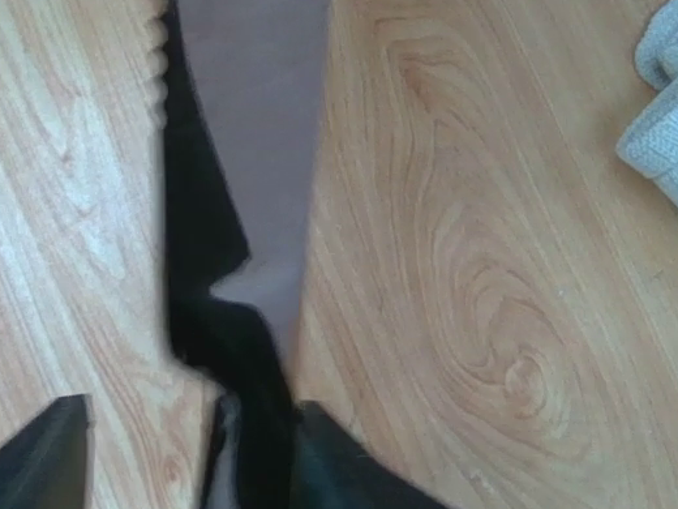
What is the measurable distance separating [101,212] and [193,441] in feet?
0.216

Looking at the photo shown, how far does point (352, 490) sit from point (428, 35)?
0.502 ft

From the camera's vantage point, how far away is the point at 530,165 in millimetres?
225

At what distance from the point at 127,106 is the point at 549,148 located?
10.9 centimetres

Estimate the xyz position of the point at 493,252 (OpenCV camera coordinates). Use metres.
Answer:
(0.038, 0.000, 0.223)

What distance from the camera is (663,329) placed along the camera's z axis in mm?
224

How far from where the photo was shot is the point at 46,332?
216mm

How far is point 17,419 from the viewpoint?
0.214 m

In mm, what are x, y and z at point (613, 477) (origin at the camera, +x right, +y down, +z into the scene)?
(67, 56, 220)

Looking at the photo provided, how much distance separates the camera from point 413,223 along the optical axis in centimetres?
22.3

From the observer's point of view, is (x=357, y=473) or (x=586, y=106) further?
(x=586, y=106)

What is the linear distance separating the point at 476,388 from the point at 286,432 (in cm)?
9.6

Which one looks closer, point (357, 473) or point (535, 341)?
point (357, 473)

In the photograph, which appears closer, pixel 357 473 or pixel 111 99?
pixel 357 473

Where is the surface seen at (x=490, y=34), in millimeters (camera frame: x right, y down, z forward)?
(37, -55, 228)

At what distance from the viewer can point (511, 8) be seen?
0.750 feet

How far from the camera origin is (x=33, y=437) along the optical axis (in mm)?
117

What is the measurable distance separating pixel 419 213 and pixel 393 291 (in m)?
0.021

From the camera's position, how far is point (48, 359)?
0.215 metres

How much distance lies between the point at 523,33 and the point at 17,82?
132 millimetres

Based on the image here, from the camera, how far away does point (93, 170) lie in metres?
0.220
